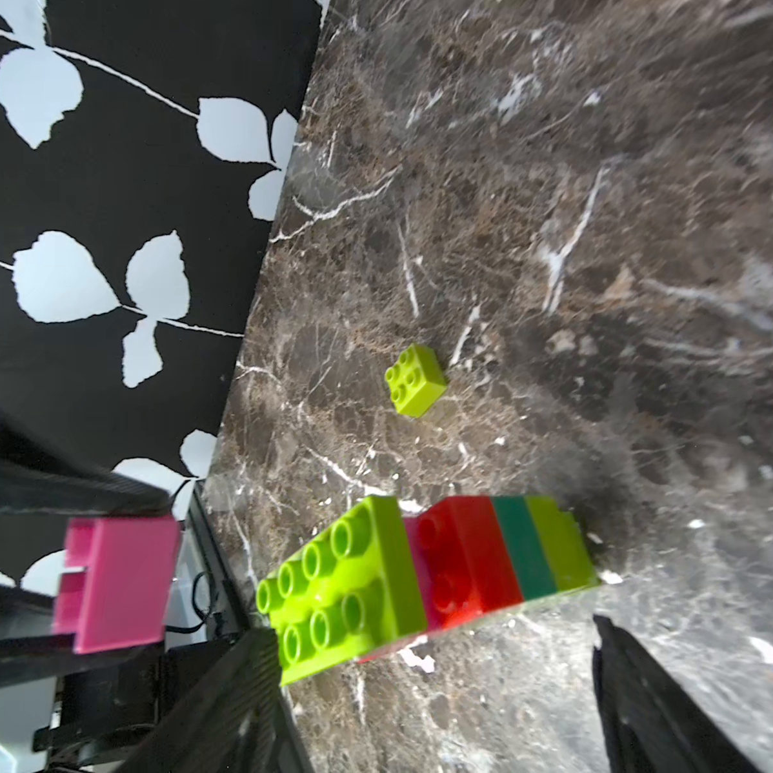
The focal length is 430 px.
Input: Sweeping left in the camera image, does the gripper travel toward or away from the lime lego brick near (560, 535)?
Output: away from
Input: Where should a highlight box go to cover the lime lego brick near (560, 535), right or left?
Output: right
